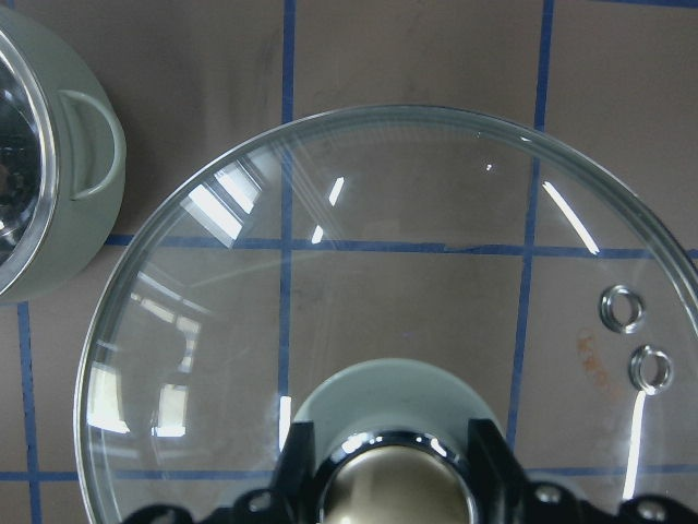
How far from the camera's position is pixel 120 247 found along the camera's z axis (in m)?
0.467

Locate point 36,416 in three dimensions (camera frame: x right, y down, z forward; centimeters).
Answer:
(-30.8, 15.2, 48.4)

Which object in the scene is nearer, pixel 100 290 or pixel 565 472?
pixel 100 290

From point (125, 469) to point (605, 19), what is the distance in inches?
20.20

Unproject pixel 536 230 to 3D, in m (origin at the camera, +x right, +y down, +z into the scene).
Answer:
(0.168, -0.026, 0.470)

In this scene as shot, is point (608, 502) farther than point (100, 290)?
Yes

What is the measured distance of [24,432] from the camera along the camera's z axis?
0.486 meters

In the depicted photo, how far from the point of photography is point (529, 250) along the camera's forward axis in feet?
1.605

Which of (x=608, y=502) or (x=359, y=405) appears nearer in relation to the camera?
(x=359, y=405)

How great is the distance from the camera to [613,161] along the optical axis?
48.2 centimetres

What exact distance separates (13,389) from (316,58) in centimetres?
42.2

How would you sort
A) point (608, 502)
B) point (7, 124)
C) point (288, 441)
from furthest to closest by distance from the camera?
1. point (608, 502)
2. point (7, 124)
3. point (288, 441)

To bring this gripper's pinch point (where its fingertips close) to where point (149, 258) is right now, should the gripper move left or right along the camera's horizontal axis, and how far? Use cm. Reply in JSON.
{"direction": "left", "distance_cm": 9.1}

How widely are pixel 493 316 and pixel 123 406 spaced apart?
0.373 meters

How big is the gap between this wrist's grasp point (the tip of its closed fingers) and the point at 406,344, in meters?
0.333

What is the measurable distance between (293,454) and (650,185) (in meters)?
0.482

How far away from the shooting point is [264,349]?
450 millimetres

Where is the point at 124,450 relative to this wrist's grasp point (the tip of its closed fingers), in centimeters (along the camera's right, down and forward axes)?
(-10.5, 1.8, 4.6)

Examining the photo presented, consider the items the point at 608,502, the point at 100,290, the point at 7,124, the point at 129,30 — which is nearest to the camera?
the point at 7,124

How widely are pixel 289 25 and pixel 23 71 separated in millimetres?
216

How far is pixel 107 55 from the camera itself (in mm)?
437

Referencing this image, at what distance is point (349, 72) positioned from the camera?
0.454 meters

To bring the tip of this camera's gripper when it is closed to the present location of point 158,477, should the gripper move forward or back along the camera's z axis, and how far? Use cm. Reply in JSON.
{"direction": "forward", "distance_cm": 5.1}

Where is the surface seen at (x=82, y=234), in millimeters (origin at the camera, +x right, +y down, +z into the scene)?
(-206, -18, 379)

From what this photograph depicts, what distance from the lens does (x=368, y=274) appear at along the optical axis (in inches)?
18.44

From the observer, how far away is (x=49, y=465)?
1.616 ft

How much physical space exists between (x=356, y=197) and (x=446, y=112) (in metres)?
0.256
